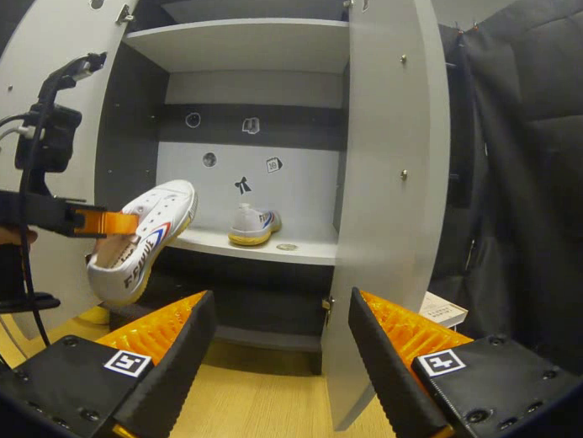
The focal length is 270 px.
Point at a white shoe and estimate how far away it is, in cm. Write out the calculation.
Pixel: (257, 223)
Opposite edges: (233, 221), (273, 232)
Span in the image = √((273 - 233)² + (232 - 221)²) = 41 px
Actual span ≈ 7.3 cm
Distance = focal length × actual span / span in the image = 270 × 7.3 / 41 = 48.1 cm
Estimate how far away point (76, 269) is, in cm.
36.3
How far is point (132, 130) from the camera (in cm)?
55.6
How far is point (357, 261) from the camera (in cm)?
27.3
